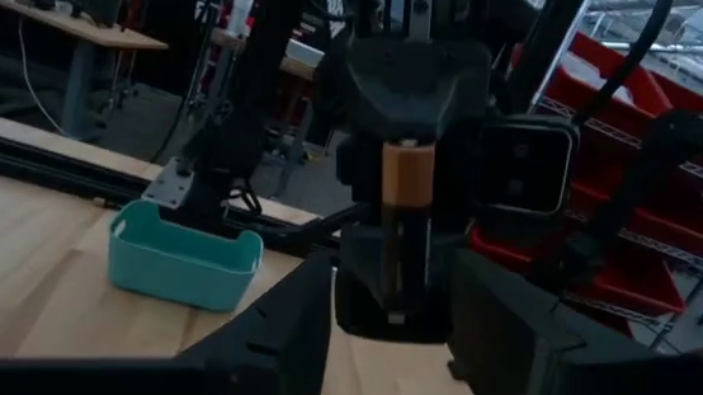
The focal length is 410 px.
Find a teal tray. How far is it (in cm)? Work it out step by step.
Pixel: (192, 267)
Endpoints: (111, 238), (253, 275)
Size in pixels = √((253 − 111)² + (275 − 238)²) = 147 px
Physical size ≈ 13.9 cm
Distance from the camera = focal length × physical size ÷ size in pixels = 410 × 13.9 ÷ 147 = 38.8 cm
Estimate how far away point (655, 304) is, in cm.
186.9
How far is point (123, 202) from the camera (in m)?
0.549
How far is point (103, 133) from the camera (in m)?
2.642
